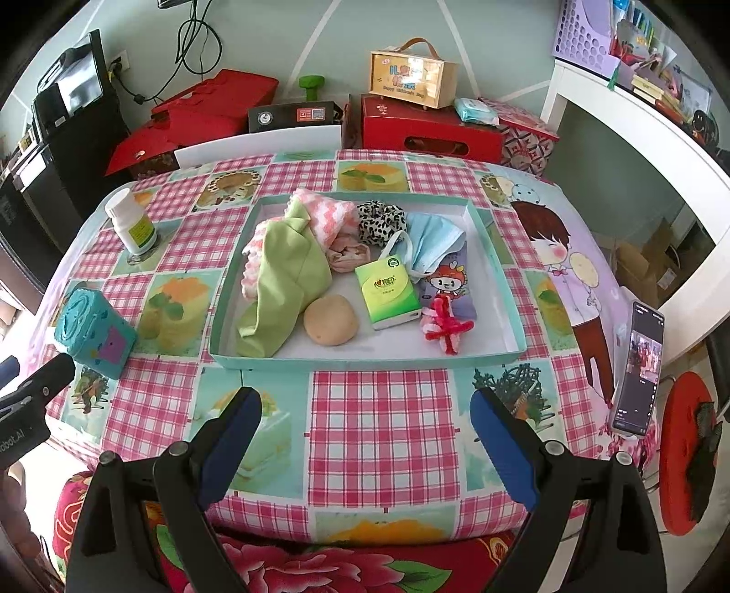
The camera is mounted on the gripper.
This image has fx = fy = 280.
Out of the spot at pixel (408, 91) and the spot at pixel (548, 227), the one further from the camera is the spot at pixel (408, 91).
Out of the spot at pixel (448, 310) and the spot at pixel (192, 122), the one further from the camera is the spot at pixel (192, 122).
Out of the spot at pixel (530, 147) and the spot at pixel (415, 341), the one further from the camera is the spot at pixel (530, 147).
